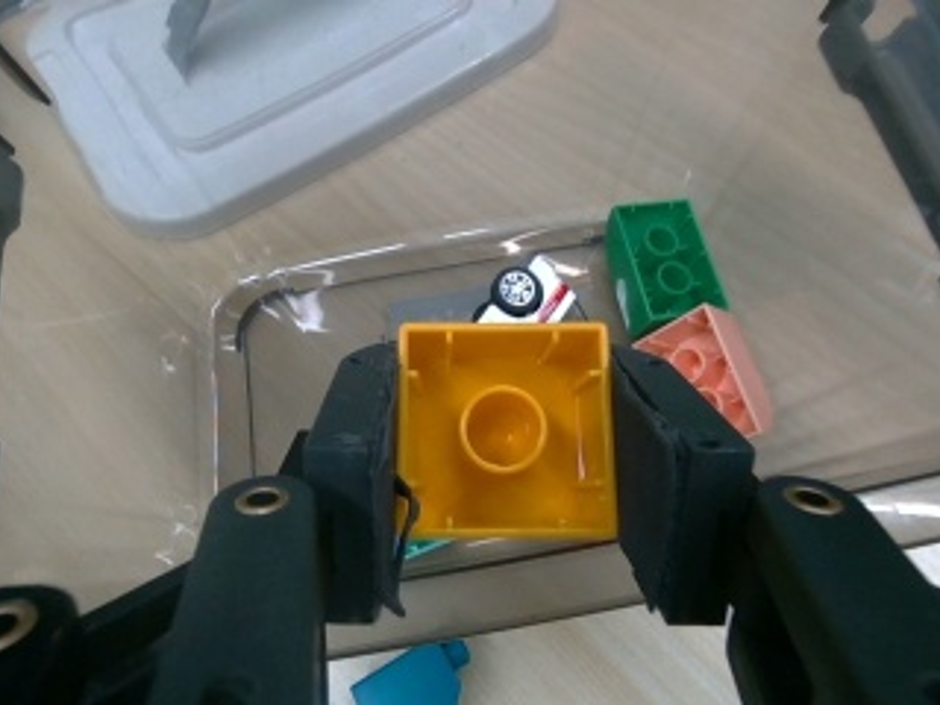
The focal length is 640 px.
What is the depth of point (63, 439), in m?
0.248
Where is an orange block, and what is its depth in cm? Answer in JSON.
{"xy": [536, 365], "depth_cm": 9.9}
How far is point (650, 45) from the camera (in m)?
0.309
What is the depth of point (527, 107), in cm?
29.8
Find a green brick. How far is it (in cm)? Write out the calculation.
Pixel: (665, 274)
Opposite edges: (639, 203), (676, 314)
Span in the image = sqrt((676 - 639)^2 + (314 - 203)^2) = 117 px
True span: about 4.6 cm
Distance = focal length * true span / span in the image = 640 * 4.6 / 117 = 25.2 cm
